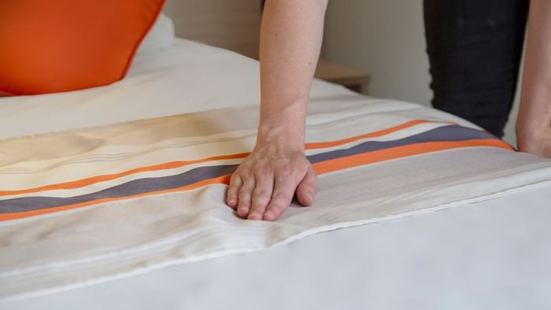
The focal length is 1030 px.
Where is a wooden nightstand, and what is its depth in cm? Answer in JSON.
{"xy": [343, 75], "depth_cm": 387.9}
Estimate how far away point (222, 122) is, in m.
2.264
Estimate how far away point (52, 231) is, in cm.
167.2
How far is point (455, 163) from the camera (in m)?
1.999
